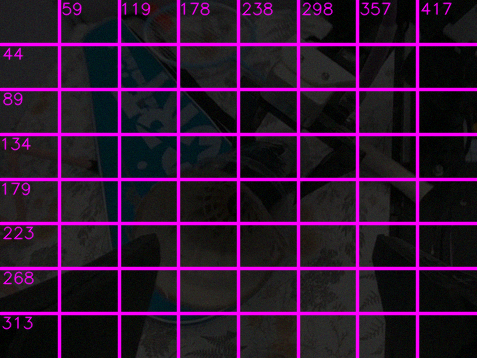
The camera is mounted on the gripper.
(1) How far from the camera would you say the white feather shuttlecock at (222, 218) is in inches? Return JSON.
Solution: {"estimate_in": 7.6}
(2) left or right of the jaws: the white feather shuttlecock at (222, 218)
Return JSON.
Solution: {"estimate": "left"}
